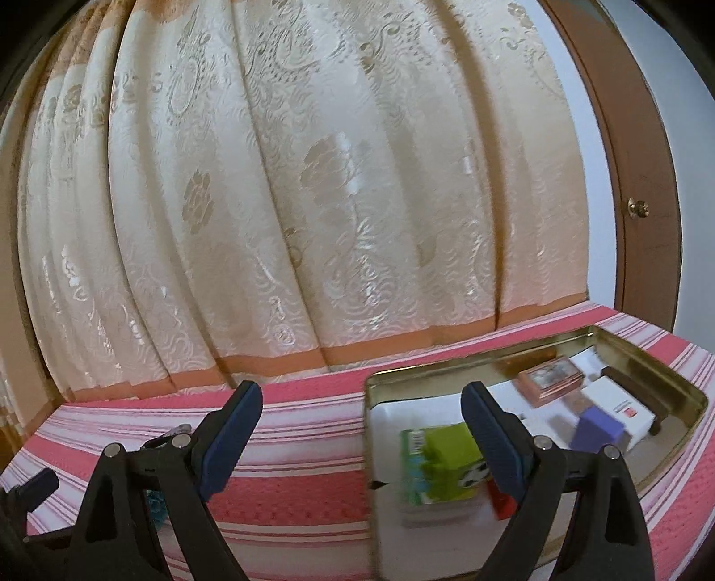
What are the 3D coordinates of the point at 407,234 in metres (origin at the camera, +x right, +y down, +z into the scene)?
(0.059, -0.091, 0.334)

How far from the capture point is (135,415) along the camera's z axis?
0.290 m

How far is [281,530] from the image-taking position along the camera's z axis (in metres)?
0.145

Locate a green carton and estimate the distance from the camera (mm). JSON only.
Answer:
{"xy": [442, 465], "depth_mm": 124}

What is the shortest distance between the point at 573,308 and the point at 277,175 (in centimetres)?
55.9

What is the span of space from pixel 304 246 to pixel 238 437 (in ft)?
0.938

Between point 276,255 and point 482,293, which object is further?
point 482,293

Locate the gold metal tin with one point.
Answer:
(661, 370)

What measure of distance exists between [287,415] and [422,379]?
157 mm

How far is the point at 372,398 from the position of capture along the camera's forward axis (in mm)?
252

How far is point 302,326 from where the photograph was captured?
1.147ft

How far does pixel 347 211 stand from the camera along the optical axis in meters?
0.318

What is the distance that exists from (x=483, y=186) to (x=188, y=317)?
44.5 cm

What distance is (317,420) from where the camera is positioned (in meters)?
0.276

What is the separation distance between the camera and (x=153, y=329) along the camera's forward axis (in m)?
0.303

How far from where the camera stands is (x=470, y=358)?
25.7cm

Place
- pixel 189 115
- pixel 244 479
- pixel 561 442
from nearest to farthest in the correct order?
pixel 561 442
pixel 244 479
pixel 189 115

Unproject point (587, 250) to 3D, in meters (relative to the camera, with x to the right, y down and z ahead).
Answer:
(0.440, -0.110, 0.389)

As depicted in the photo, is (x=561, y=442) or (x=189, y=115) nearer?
(x=561, y=442)
